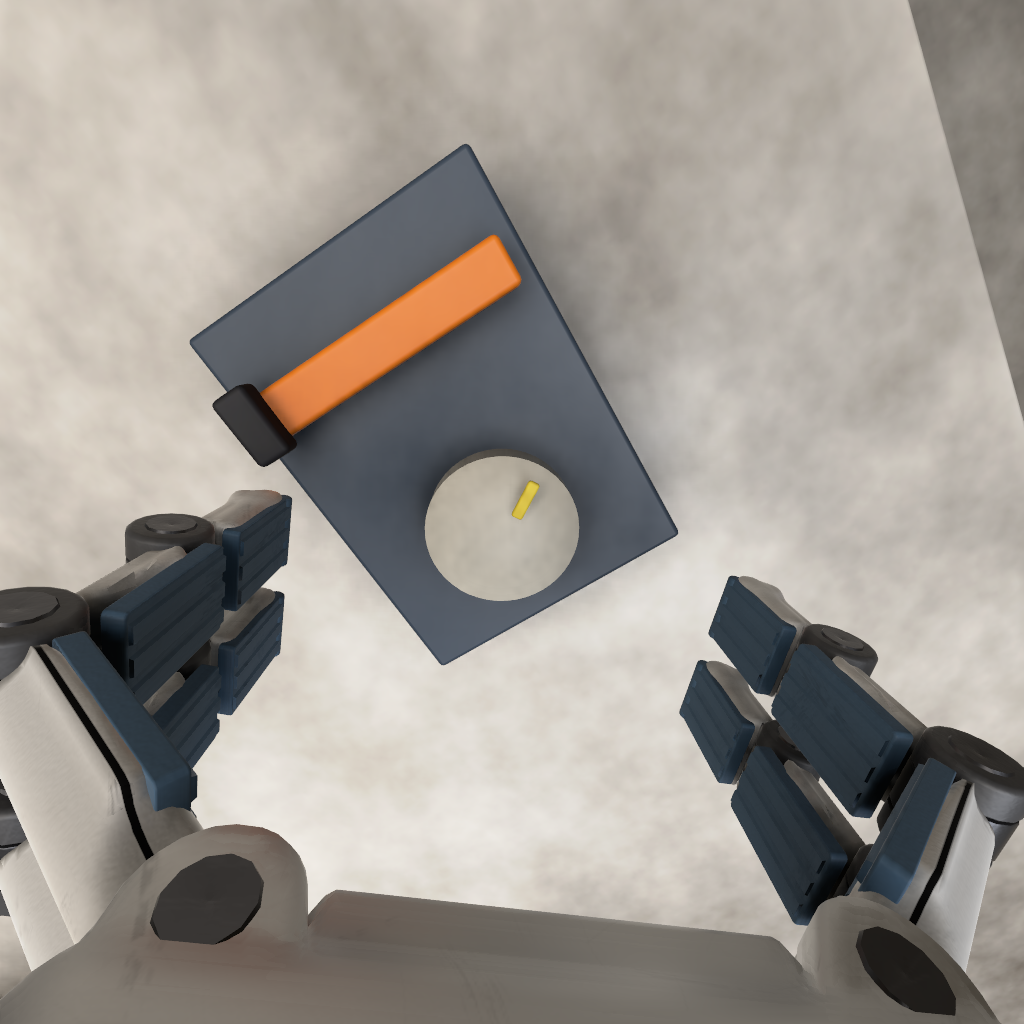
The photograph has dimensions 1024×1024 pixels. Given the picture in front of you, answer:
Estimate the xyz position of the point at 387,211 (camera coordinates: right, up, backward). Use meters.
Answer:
(-0.038, 0.093, -0.160)

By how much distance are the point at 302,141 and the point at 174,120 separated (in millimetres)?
45

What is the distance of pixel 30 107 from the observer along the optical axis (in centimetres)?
18.4

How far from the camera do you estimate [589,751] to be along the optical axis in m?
0.29

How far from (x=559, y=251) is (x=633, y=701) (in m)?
0.22

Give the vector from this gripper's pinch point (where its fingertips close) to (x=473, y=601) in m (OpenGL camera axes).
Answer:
(-0.013, -0.006, -0.057)

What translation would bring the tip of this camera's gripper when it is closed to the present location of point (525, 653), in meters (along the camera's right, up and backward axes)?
(0.010, -0.044, -0.118)

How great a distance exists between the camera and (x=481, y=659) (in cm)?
26.4

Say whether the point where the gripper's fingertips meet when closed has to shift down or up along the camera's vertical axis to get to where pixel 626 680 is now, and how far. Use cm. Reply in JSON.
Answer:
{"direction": "down", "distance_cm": 6.0}

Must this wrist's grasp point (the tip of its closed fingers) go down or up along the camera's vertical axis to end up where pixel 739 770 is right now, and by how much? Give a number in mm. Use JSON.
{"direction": "down", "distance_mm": 38}

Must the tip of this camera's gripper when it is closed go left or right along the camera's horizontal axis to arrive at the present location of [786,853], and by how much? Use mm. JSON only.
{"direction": "right", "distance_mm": 59}

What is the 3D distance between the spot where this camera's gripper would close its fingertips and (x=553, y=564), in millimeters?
39

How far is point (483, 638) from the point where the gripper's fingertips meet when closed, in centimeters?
6.7

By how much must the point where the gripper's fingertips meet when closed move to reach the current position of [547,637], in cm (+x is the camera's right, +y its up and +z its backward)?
(2.1, -3.5, -11.6)

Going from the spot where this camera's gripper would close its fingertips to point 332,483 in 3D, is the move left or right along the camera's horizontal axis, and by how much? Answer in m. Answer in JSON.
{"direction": "left", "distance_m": 0.062}

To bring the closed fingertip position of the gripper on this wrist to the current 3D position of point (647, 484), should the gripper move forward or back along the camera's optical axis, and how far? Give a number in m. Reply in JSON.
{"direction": "forward", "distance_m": 0.045}

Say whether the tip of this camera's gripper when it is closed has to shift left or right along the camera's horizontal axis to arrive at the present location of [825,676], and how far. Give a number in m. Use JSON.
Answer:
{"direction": "right", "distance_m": 0.066}

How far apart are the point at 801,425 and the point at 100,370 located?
0.986 ft

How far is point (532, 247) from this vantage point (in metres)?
0.20

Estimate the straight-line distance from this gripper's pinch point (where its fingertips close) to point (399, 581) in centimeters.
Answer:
6.7
